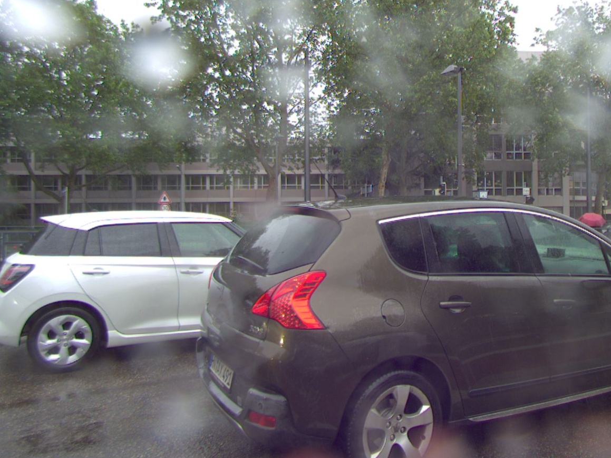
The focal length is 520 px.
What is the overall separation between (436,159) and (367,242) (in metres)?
45.5

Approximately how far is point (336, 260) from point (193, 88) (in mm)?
32213

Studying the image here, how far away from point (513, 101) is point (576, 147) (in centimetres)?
887

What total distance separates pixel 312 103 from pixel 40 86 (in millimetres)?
22494

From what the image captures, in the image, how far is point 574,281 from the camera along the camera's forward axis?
10.9 ft

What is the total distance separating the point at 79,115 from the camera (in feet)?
152

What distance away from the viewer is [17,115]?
1759 inches

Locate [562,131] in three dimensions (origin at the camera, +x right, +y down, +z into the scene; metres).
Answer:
(20.57, -7.47, 39.18)

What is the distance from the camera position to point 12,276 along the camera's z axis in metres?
5.21

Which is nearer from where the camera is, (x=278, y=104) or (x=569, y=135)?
(x=278, y=104)

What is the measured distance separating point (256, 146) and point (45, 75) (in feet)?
75.0

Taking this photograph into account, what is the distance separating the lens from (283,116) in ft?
124

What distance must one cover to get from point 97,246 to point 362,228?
3548 millimetres

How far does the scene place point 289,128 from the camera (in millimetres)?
39888

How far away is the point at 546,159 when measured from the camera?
1691 inches

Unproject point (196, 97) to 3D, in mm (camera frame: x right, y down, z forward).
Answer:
(-7713, -9092, 38189)

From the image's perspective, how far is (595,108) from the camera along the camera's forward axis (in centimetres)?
5116

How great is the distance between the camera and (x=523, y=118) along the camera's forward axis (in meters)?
43.5

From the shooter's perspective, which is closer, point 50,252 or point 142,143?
point 50,252

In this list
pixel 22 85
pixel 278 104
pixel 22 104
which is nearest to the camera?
pixel 278 104

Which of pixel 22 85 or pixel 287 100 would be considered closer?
pixel 287 100

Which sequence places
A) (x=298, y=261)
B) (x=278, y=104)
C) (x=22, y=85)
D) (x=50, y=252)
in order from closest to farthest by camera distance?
(x=298, y=261) → (x=50, y=252) → (x=278, y=104) → (x=22, y=85)

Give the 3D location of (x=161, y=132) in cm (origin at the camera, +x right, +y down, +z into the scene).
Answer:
(-1322, -868, 5003)
